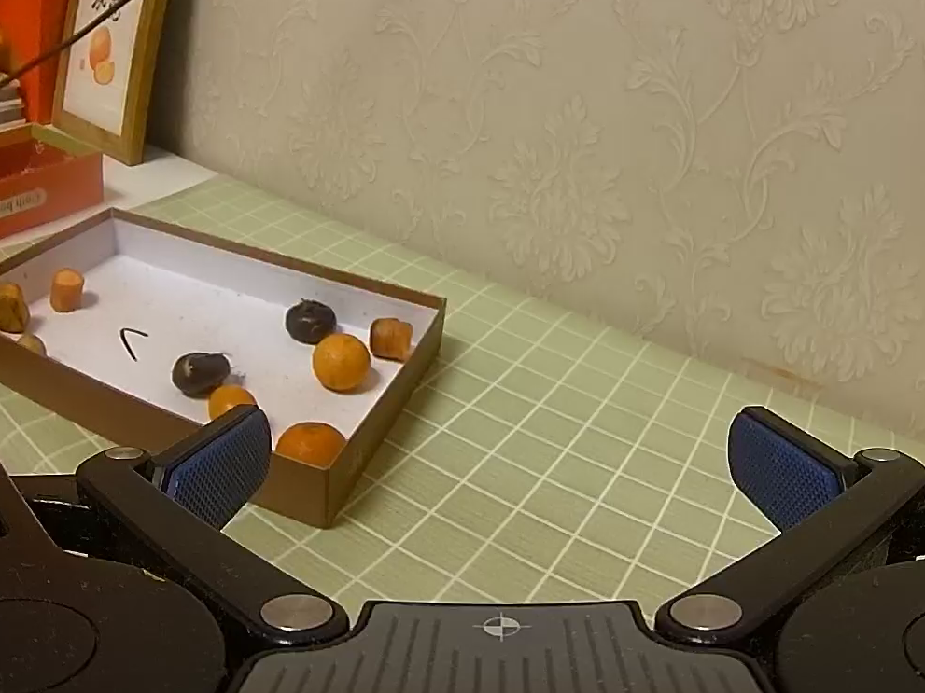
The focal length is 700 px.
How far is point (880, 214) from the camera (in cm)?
50.3
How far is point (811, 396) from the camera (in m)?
0.568
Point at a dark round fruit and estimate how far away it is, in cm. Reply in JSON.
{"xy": [199, 375], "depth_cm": 41.7}
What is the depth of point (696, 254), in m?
0.590
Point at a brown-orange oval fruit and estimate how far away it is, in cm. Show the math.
Pixel: (339, 363)
Endpoints: (312, 362), (370, 362)
Size in the image = 370 − 312 = 58 px
Physical size ≈ 4.0 cm
Depth = focal length × physical size ÷ size in the image = 700 × 4.0 ÷ 58 = 48.3 cm
